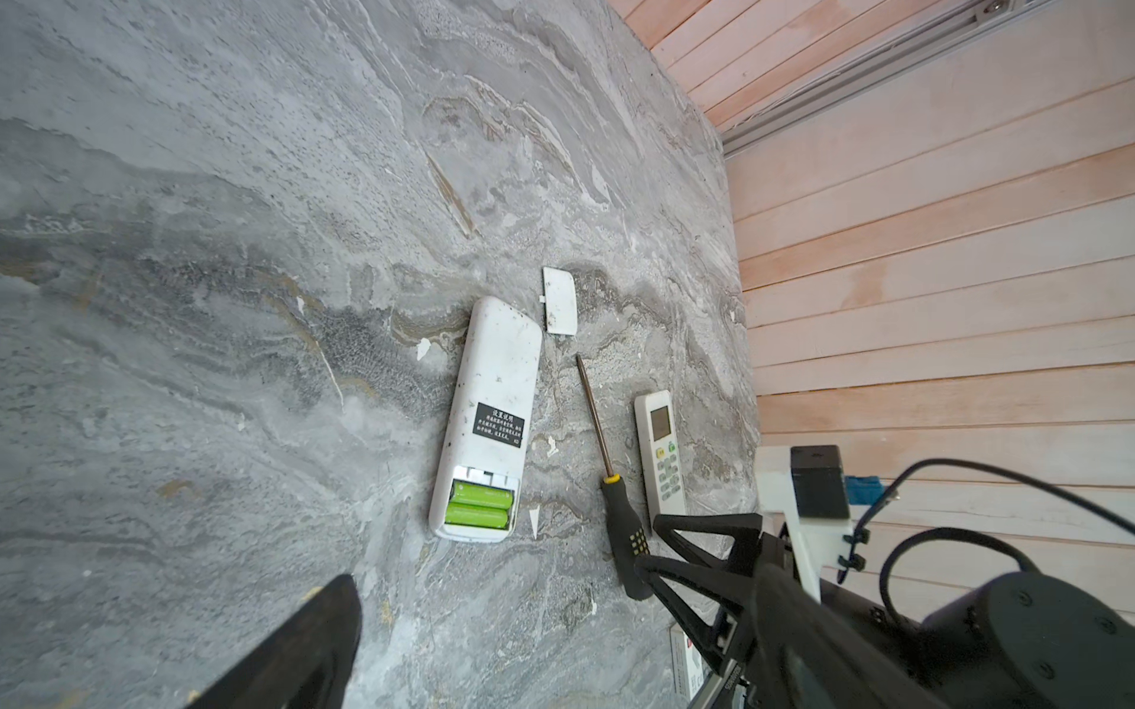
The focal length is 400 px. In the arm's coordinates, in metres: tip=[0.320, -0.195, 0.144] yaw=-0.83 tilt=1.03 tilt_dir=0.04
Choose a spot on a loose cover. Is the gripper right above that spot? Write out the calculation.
Loose cover: at (559, 300)
Spot straight below the gripper: (338, 538)
Offset right in the image ≈ 0.141 m
Offset up in the image ≈ 0.148 m
Image right, in the arm's axes = (cos(yaw), sin(yaw)) = (cos(-0.83), sin(-0.83)) = (0.675, -0.738)
Image up, in the arm's axes = (-sin(yaw), cos(yaw)) = (0.738, 0.675)
Move = offset right × image right + offset up × image up = 0.141 × (0.675, -0.738) + 0.148 × (0.738, 0.675) = (0.204, -0.004) m
New position = tip + move = (0.320, -0.195) + (0.204, -0.004) = (0.524, -0.199) m
Distance to move = √(0.204² + (-0.004)²) = 0.204 m
Lined up (within 0.02 m)? 0.204 ≥ 0.02, so no
